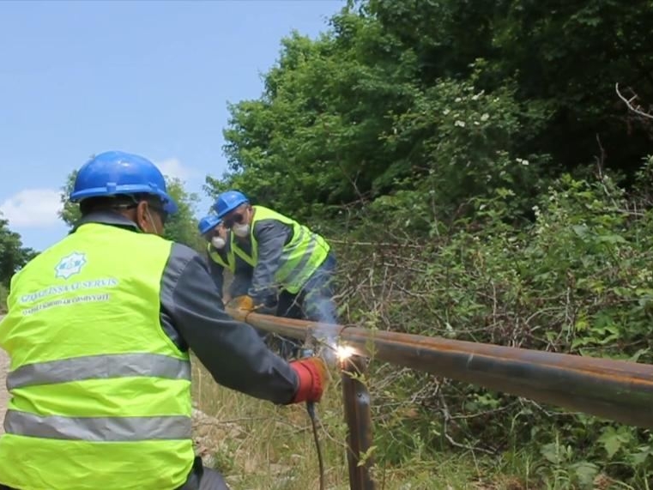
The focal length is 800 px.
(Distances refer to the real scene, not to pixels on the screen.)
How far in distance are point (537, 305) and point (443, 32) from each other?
9471mm

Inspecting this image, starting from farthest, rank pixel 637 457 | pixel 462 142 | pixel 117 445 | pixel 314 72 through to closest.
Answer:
pixel 314 72 → pixel 462 142 → pixel 637 457 → pixel 117 445

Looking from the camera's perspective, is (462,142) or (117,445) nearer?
(117,445)

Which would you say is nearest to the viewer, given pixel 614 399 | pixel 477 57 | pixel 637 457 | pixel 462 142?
pixel 614 399

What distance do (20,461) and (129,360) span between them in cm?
42

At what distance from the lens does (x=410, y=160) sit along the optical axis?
12411 mm

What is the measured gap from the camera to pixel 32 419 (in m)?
2.21

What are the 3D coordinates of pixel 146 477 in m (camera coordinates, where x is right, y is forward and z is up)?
(-0.49, 2.17, -0.63)

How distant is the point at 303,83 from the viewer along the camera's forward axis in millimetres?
23330

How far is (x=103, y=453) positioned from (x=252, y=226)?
463cm

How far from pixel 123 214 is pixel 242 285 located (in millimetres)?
4996

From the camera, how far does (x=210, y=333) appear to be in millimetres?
2280

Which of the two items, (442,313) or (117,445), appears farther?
(442,313)

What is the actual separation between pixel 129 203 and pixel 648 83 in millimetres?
10691

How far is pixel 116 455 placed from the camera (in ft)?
7.03

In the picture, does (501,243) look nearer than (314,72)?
Yes

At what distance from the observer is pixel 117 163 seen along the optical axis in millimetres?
2660

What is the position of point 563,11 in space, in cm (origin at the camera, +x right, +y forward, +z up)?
(325, 1102, 320)

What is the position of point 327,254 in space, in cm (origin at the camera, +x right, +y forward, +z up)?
(1, 666, -8)

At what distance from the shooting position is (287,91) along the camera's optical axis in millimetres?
31223

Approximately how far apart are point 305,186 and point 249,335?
17.3 m

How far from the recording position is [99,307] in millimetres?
2215

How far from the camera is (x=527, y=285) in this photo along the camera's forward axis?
4524 mm
